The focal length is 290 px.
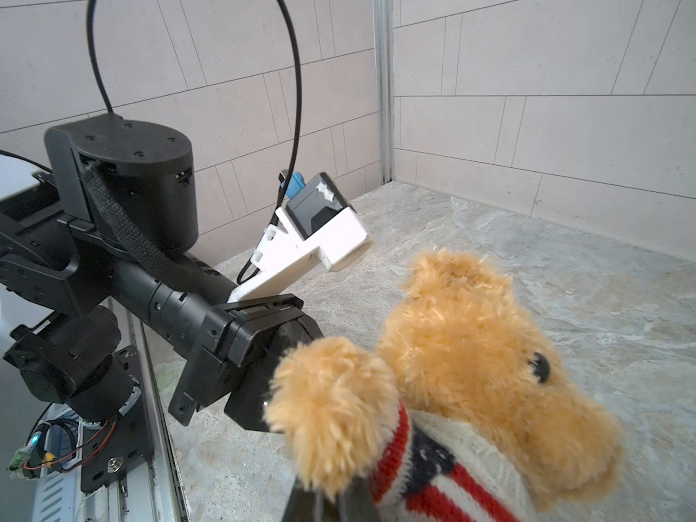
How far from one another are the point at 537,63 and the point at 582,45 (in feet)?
0.200

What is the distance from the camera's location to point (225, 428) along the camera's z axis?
32.7 cm

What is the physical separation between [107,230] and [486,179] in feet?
2.361

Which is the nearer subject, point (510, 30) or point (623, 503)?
point (623, 503)

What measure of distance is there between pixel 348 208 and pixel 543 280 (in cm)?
43.3

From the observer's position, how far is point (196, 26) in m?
0.544

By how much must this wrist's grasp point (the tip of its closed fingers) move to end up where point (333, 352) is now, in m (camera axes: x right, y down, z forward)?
(0.004, -0.029, 0.000)

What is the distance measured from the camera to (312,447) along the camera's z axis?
2.87 inches

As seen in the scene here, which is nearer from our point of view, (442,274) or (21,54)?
(442,274)

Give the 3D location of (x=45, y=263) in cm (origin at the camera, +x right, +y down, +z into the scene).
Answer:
(-18.7, 0.1, 16.6)

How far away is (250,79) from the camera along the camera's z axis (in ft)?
2.050

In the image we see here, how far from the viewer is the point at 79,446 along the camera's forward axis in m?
0.304

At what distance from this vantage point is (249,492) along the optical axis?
0.893ft

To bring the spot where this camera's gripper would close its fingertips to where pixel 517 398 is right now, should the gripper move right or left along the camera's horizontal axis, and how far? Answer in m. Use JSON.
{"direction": "right", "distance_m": 0.083}

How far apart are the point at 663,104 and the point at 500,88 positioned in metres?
0.235

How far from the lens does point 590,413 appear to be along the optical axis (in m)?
0.132

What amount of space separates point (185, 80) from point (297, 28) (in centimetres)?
26.4

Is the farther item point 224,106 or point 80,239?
point 224,106

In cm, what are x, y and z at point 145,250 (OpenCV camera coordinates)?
(-11.2, -0.5, 15.3)

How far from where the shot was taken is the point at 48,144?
145mm

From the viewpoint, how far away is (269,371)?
16.3 centimetres

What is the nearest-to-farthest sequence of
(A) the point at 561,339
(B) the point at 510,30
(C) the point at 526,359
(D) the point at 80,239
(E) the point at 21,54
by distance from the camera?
(C) the point at 526,359 → (D) the point at 80,239 → (A) the point at 561,339 → (E) the point at 21,54 → (B) the point at 510,30

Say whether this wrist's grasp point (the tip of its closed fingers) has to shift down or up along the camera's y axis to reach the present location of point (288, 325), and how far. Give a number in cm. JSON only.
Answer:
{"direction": "up", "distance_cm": 2.1}

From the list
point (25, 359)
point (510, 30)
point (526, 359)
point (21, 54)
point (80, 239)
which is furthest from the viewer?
point (510, 30)

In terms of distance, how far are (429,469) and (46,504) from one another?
0.429m

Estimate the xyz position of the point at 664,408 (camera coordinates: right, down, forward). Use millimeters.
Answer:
(310, 136, 312)

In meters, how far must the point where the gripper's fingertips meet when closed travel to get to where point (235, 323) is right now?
0.076
